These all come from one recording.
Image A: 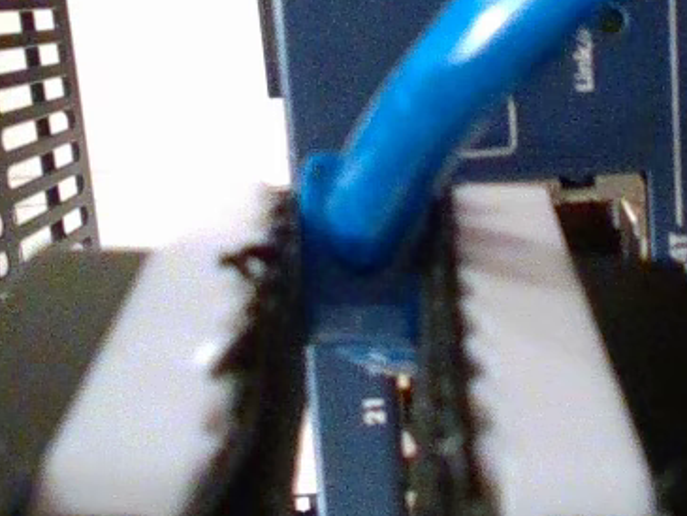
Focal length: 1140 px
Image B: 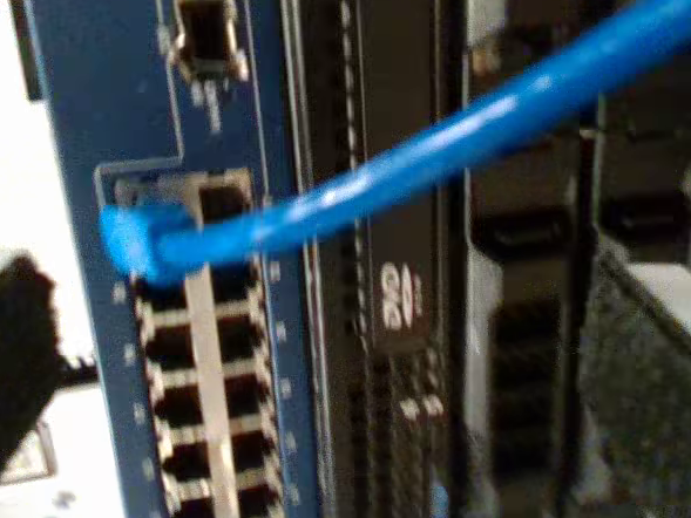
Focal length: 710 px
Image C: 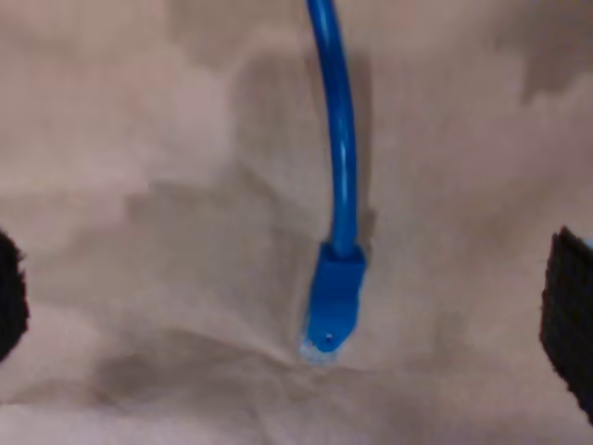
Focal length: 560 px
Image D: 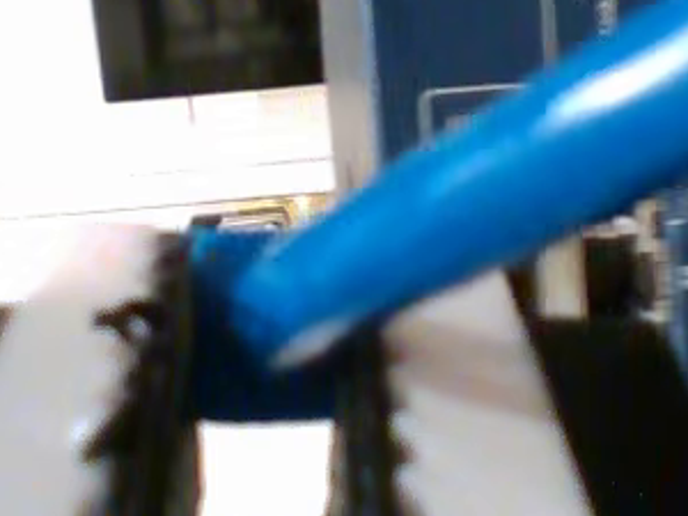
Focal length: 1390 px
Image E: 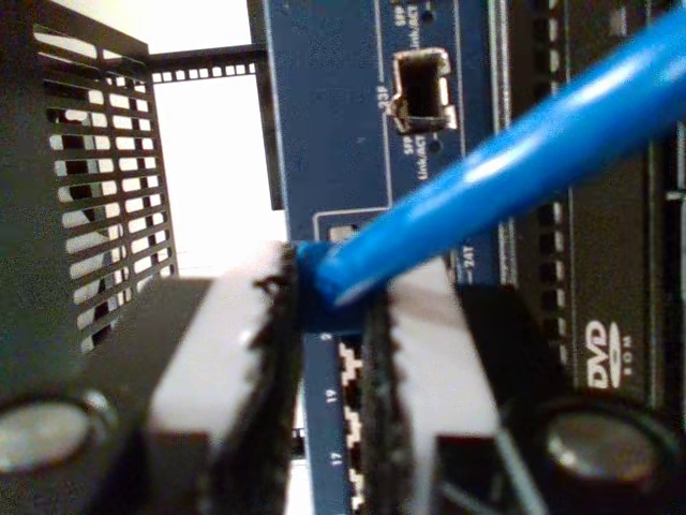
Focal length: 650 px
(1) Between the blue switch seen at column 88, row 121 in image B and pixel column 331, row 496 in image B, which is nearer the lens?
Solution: the blue switch seen at column 88, row 121 in image B
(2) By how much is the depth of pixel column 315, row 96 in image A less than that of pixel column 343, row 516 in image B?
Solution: 0.056 m
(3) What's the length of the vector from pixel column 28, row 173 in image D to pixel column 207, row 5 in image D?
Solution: around 0.462 m
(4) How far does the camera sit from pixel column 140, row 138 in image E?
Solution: around 0.487 m
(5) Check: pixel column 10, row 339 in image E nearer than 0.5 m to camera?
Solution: yep
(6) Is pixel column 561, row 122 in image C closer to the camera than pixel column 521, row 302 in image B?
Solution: nope
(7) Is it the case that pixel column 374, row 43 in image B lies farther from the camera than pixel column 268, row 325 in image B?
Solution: nope
